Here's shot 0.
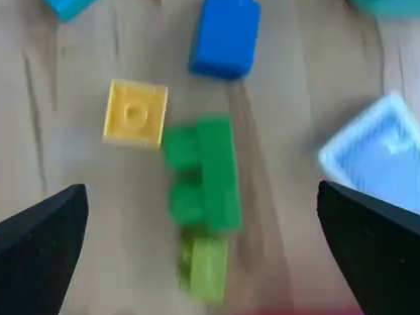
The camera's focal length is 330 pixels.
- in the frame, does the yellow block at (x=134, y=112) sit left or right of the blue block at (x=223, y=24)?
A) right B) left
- B
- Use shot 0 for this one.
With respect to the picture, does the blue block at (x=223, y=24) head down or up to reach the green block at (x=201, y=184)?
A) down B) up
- A
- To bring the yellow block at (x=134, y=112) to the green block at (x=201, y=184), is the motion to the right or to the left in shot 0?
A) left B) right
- B
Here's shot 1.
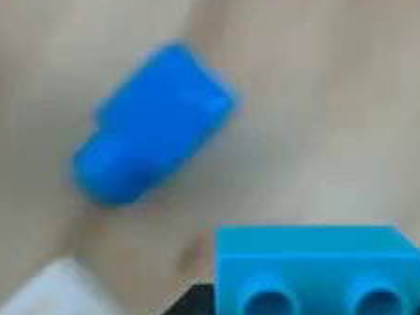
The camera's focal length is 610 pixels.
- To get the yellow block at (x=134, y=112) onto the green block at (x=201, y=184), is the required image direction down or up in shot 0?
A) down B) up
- A
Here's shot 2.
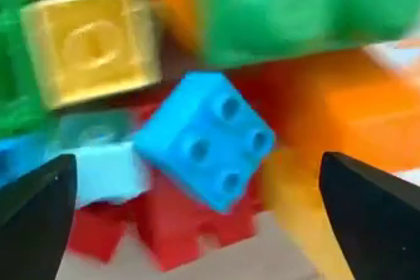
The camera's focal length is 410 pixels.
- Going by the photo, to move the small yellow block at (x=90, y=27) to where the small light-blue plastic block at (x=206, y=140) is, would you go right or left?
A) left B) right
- B
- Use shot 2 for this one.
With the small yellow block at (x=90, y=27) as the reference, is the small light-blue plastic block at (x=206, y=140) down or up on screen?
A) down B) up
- A
